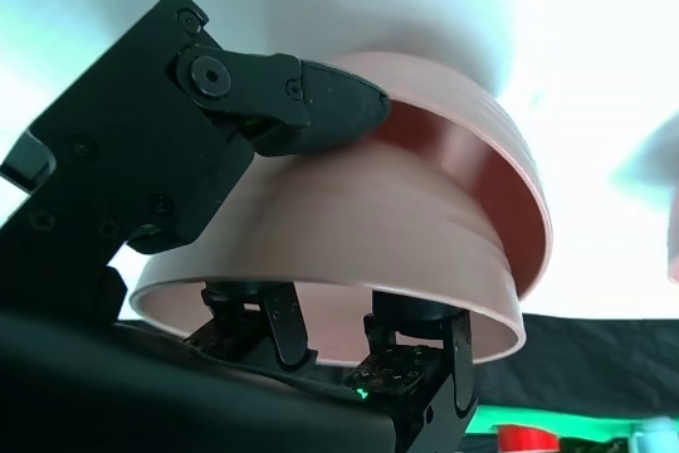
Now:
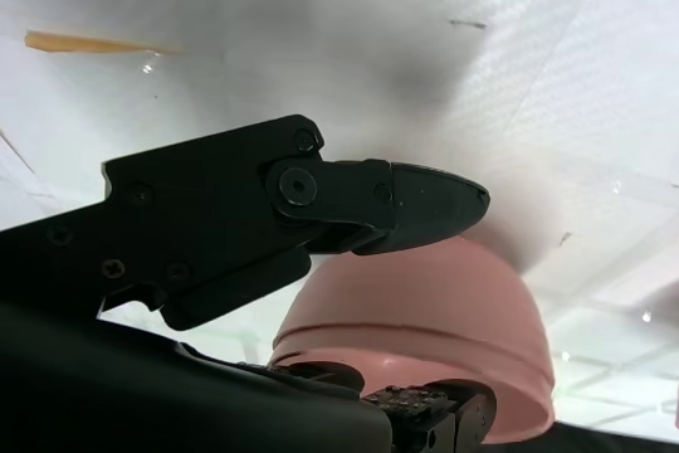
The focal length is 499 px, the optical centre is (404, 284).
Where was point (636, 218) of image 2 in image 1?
[607, 57]
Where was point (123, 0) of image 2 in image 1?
out of view
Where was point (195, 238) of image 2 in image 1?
moved
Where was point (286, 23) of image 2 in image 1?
out of view
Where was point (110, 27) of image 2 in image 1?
out of view
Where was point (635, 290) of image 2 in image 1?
[614, 148]
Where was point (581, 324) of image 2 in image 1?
[564, 199]
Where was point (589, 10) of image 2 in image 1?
out of view
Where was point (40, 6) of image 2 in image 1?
out of view
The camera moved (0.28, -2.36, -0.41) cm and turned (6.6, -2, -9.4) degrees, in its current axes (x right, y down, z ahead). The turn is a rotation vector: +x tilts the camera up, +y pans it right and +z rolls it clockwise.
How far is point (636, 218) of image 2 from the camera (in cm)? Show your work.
Match in image 1: (607, 57)
Lens distortion: small
With the camera's turn undone = (607, 57) rotated by (-6.6, 2, 9.4) degrees = (648, 156)
Shift in y = 156 − 218 = -62 px
Pixels from centre = 156 − 284 = -128 px
Depth = (focal length × move down − pixels from centre × move ahead) ÷ shift = (499 × (-2.36) − (-128) × (-0.41)) ÷ (-62) = (-1177.64 − 52.48) ÷ (-62) = -1230.12 ÷ (-62) = 19.8 cm
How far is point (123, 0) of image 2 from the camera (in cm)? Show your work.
Match in image 1: out of view, so can't triangulate
Depth ≈ 13.2 cm
